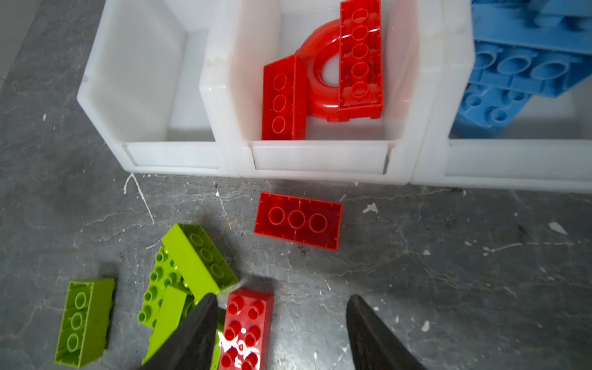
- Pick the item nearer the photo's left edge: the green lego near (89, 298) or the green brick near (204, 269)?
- the green lego
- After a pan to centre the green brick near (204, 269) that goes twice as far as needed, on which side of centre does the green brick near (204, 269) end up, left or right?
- right
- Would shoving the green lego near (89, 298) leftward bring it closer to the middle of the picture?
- no
